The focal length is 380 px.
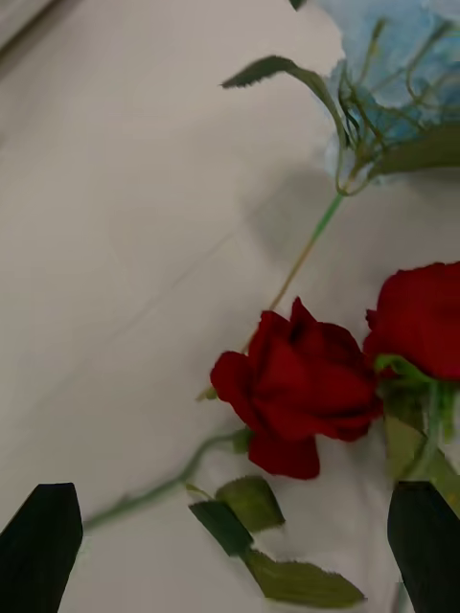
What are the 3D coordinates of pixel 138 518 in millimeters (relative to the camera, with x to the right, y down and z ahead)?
(-62, 151, 268)

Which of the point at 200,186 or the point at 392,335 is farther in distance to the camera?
the point at 200,186

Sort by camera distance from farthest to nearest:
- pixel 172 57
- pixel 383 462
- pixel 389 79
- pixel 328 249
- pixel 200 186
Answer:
pixel 172 57 → pixel 200 186 → pixel 328 249 → pixel 383 462 → pixel 389 79

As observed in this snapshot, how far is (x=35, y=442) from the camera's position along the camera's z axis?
0.318 metres

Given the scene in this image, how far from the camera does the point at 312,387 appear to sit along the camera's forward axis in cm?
18.8

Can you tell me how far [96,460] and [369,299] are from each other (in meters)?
0.238

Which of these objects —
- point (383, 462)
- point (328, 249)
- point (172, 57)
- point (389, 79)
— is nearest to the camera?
point (389, 79)

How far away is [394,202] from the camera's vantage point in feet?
0.891

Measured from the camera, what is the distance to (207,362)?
0.285 meters

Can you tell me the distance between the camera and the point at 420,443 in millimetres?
194

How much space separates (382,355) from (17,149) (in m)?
0.472

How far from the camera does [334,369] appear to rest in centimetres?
18.8

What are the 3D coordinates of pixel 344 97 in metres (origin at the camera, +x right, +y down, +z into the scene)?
(0.064, -0.113, 0.200)

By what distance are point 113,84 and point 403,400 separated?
17.18 inches

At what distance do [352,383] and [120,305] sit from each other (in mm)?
214

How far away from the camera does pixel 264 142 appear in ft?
1.073

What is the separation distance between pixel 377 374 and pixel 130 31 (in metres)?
0.479

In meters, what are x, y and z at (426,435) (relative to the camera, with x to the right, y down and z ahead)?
(0.104, 0.066, 0.193)

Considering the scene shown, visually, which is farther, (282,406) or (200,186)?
(200,186)

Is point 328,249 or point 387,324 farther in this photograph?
point 328,249

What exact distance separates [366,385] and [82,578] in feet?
0.812

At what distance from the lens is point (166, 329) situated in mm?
306

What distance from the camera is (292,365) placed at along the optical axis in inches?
7.60
